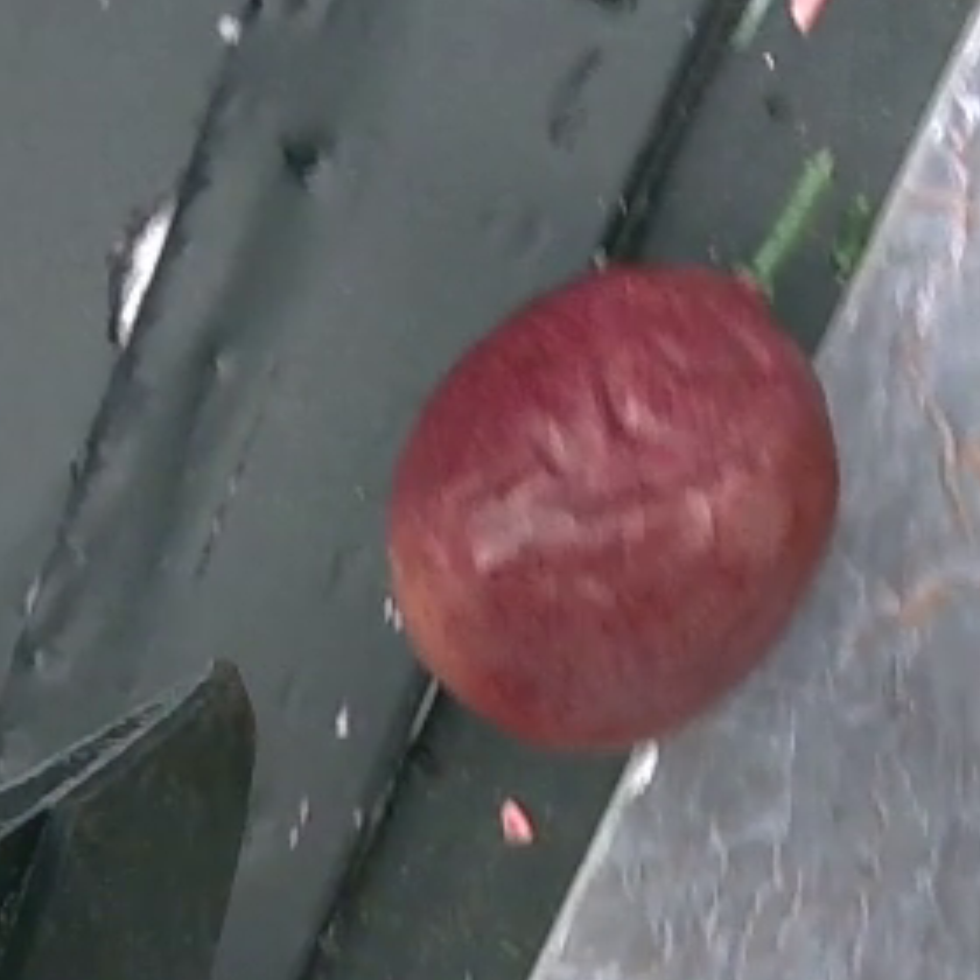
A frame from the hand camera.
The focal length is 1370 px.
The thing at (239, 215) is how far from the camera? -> approximately 20.0 centimeters
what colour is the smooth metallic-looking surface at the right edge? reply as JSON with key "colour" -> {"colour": "grey"}
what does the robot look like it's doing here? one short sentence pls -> It seems to be moving in to pick up a red fruit.
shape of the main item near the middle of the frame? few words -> Round, slightly oval
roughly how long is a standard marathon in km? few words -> About 42 km
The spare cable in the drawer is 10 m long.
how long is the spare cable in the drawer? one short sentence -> The spare cable is 10 m long.
